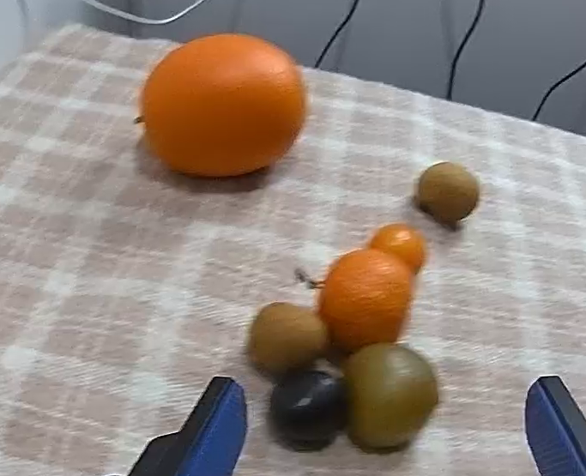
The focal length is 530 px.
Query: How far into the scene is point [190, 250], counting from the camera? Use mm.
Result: 212 mm
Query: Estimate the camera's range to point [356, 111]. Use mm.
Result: 299 mm
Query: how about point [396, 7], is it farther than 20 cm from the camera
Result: yes
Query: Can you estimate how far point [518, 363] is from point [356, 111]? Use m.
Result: 0.172 m
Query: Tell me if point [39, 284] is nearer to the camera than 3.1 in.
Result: no
